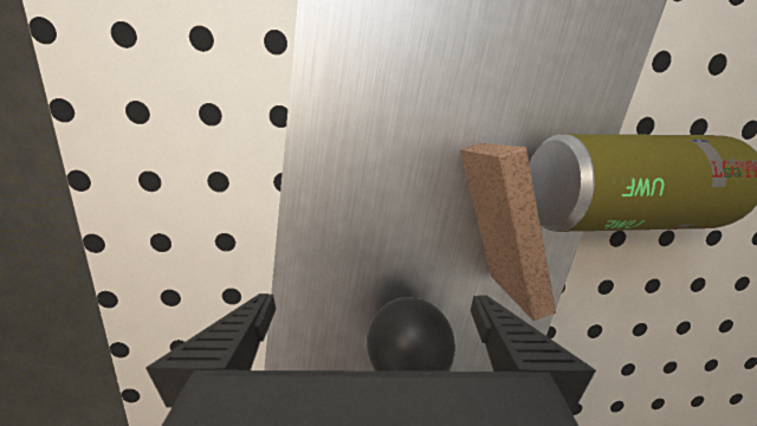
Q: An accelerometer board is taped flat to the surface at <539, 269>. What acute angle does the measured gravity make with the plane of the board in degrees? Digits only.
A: 90
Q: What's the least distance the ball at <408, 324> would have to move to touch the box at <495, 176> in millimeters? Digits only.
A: 50
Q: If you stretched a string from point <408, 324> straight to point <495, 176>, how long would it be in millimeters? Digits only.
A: 113
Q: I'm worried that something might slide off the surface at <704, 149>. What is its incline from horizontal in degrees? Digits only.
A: 49
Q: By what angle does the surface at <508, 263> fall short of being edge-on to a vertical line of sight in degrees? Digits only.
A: 0
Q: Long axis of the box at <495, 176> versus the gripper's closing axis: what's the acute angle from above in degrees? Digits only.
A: 71
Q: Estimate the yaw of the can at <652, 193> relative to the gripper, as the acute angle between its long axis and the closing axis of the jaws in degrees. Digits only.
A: 0
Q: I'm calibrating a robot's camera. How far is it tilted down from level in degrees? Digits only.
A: 74
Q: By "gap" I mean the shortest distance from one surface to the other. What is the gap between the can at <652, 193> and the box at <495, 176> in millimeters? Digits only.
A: 18
